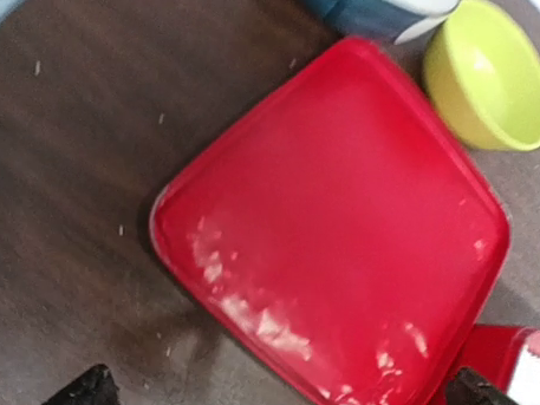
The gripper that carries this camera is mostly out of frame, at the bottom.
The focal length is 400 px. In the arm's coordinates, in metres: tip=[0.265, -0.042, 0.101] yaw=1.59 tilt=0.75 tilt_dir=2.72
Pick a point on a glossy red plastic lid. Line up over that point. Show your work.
Glossy red plastic lid: pixel (334, 227)
Going straight down, the gripper lands at: (208, 342)
Offset right in the picture ≈ 0.068 m
Offset up in the picture ≈ 0.061 m
Picture right, in the arm's axes = (cos(yaw), sin(yaw)) = (cos(1.59), sin(1.59)) = (-0.019, 1.000)
Picture up, in the arm's axes = (-sin(yaw), cos(yaw)) = (-1.000, -0.019)
Move = offset right × picture right + offset up × picture up = 0.068 × (-0.019, 1.000) + 0.061 × (-1.000, -0.019) = (-0.062, 0.067) m
New position = tip + move = (0.265, -0.042) + (-0.062, 0.067) = (0.203, 0.025) m
Distance to move = √((-0.062)² + 0.067²) = 0.091 m
Lined up to begin with (within 0.02 m)? 0.091 ≥ 0.02, so no
